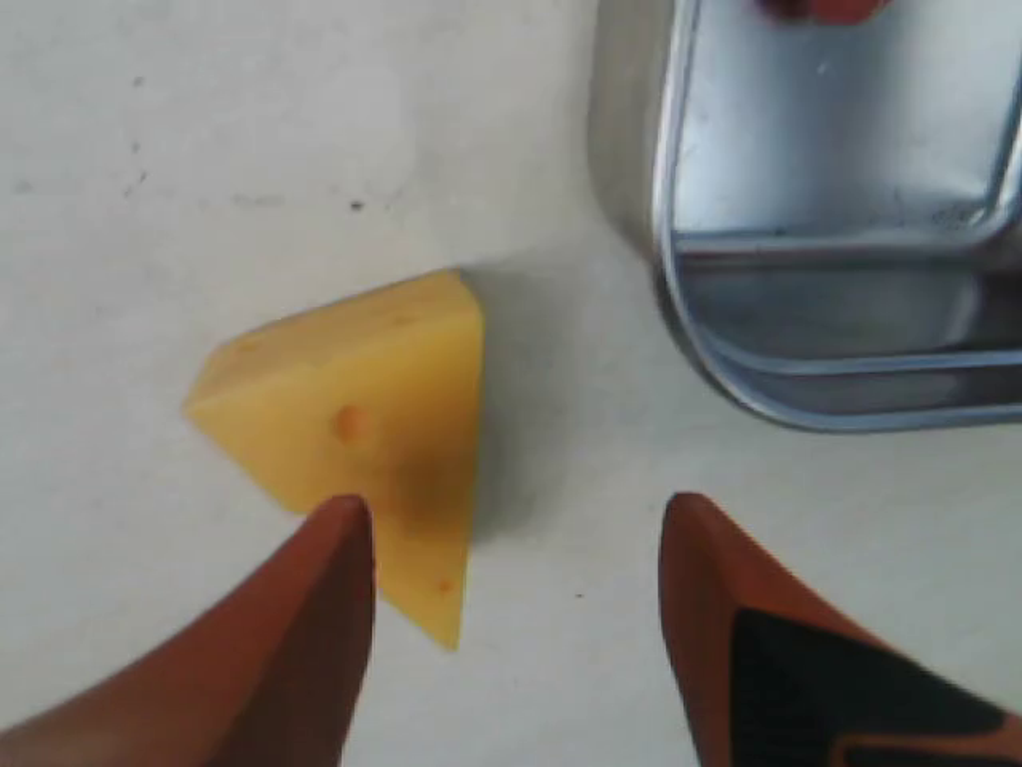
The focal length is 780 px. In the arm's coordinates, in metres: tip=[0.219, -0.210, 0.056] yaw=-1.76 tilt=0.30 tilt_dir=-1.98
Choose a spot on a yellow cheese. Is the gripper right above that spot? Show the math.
Yellow cheese: at (360, 422)
Spot straight below the gripper: (478, 470)
Offset right in the picture ≈ -0.020 m
Offset up in the picture ≈ 0.013 m
Picture right, in the arm's axes = (cos(yaw), sin(yaw)) = (cos(-1.76), sin(-1.76)) = (-0.188, -0.982)
Picture up, in the arm's axes = (-sin(yaw), cos(yaw)) = (0.982, -0.188)
Move = offset right · picture right + offset up · picture up = -0.020 · (-0.188, -0.982) + 0.013 · (0.982, -0.188) = (0.017, 0.017) m
New position = tip + move = (0.219, -0.210) + (0.017, 0.017) = (0.236, -0.193) m
Distance to move = √(0.017² + 0.017²) = 0.024 m
Lined up (within 0.02 m)? 0.024 ≥ 0.02, so no
